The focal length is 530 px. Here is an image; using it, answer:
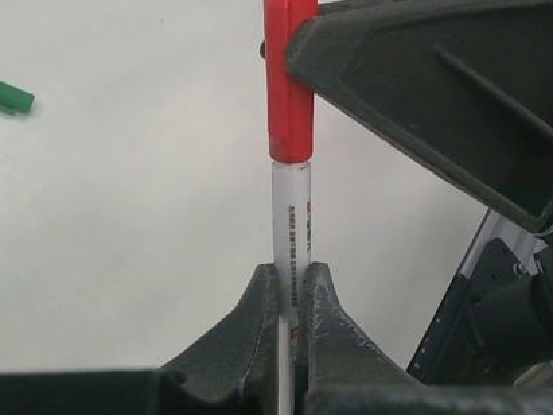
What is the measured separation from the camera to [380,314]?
37.3 cm

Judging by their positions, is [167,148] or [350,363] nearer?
[350,363]

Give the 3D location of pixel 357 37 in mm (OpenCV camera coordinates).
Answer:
(18, -37, 111)

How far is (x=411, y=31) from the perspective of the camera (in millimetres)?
114

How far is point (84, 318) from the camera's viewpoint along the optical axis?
0.27 metres

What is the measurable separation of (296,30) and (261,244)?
0.24 meters

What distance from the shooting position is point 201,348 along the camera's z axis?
0.09m

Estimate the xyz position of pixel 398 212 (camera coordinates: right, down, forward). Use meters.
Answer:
(0.103, 0.004, 0.434)

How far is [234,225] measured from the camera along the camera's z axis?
338 mm

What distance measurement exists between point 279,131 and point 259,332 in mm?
49

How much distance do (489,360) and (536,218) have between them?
0.30 m

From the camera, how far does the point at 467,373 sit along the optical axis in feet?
1.26

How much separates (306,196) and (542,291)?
286mm

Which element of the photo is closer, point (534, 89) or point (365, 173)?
point (534, 89)

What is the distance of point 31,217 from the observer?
272 mm

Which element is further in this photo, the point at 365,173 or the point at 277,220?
the point at 365,173

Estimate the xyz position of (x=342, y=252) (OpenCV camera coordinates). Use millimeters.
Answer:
(48, 32, 379)

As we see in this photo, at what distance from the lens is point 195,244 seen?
31.6 cm

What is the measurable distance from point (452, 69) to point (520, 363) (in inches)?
12.81

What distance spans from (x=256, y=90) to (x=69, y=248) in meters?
0.19

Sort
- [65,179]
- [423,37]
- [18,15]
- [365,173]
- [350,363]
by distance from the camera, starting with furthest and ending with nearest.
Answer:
[365,173] > [18,15] > [65,179] > [423,37] > [350,363]

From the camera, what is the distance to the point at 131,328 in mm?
276

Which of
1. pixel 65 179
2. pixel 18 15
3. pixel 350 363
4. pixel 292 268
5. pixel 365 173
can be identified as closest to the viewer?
pixel 350 363
